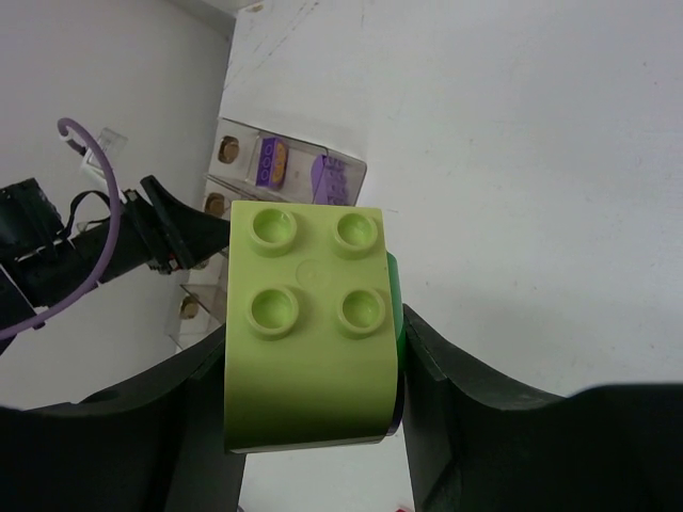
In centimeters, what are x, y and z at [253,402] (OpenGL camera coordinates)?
(-2.1, -3.3, -9.6)

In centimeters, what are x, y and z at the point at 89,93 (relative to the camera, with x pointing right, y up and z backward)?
(-38.3, 24.9, -62.8)

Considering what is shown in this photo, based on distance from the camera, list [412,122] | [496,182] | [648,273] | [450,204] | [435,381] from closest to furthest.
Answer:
[435,381] < [648,273] < [496,182] < [450,204] < [412,122]

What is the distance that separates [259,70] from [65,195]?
1.141 ft

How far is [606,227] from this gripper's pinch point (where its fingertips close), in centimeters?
23.6

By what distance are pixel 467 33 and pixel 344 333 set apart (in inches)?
14.46

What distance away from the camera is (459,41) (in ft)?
1.246

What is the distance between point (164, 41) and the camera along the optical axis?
0.693 metres

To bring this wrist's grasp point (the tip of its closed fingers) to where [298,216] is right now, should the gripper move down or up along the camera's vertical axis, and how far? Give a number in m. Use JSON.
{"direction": "up", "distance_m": 0.031}

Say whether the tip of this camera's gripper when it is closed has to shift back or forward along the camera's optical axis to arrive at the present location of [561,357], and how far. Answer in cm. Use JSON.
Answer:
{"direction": "forward", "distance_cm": 15.2}

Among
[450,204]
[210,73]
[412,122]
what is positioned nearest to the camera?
[450,204]

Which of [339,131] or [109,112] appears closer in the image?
[339,131]

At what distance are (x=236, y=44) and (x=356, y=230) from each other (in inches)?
25.91

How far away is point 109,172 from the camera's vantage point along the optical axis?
397mm

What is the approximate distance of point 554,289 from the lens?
308 mm

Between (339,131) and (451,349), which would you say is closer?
(451,349)

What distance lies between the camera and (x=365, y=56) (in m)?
0.462

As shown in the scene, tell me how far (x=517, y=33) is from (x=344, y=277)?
13.11 inches

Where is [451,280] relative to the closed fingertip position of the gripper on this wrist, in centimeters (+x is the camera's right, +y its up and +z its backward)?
(9.9, 0.1, -21.8)

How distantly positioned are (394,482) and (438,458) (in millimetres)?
364

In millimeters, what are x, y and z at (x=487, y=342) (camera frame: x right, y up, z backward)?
(116, -68, -341)

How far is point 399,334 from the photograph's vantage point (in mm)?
109

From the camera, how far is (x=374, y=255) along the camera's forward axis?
0.114m

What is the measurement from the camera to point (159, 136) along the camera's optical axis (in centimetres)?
71.7

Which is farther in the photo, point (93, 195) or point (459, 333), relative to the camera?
point (93, 195)

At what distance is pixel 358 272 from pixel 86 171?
412 mm

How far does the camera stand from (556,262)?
0.309m
